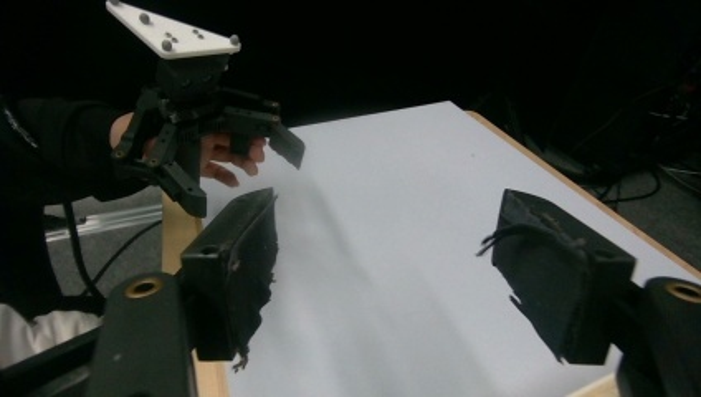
When you look at this picture and think about how far things are from the camera, which would you say is nearer, the spot at [680, 141] or the spot at [405, 200]?
the spot at [405, 200]
Am I right that the spot at [596, 123] is closer to the camera than the spot at [438, 305], or not? Return a boolean.
false
Which is farther out, the spot at [220, 196] or the spot at [419, 351]?
the spot at [220, 196]
